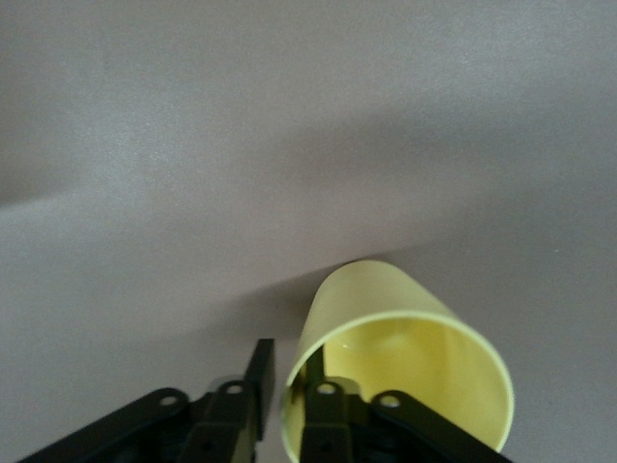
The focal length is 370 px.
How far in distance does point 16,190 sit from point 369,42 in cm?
18.5

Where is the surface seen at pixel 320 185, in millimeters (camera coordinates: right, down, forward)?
(5, -25, 188)

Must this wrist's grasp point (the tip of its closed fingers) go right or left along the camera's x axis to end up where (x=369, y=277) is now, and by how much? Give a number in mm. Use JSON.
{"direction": "right", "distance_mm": 35}

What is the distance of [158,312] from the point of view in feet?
0.654

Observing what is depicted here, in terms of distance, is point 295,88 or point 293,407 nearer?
point 293,407

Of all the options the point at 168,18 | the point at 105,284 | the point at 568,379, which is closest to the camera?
the point at 168,18

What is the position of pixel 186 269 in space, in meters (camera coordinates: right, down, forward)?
(-0.065, 0.018, 0.195)

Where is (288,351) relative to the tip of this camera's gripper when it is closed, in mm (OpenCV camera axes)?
(-2, 2, 44)

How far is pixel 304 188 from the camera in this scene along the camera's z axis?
0.188 metres

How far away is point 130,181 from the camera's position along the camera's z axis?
0.184 meters

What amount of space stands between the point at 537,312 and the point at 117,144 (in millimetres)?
240

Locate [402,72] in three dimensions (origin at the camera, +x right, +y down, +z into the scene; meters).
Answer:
(0.043, -0.078, 0.177)

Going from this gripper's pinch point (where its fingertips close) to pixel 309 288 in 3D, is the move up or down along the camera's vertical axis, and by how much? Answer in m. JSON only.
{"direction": "up", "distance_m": 0.034}

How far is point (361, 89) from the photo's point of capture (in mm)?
178

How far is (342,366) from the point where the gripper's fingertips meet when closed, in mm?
33

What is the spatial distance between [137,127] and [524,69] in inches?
7.44

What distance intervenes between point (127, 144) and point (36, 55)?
5.4cm

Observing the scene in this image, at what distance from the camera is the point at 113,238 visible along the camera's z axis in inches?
7.46

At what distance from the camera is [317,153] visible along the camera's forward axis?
184 mm

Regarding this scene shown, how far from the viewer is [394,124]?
0.599ft

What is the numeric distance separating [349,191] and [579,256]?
0.133 m

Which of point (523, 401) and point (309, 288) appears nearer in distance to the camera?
point (309, 288)

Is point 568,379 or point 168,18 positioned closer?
point 168,18

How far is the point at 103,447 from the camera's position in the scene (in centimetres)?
9.1

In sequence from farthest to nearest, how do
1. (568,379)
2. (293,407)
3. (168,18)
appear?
1. (568,379)
2. (168,18)
3. (293,407)

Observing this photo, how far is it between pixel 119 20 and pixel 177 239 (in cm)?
10.4

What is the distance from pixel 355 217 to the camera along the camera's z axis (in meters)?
0.192
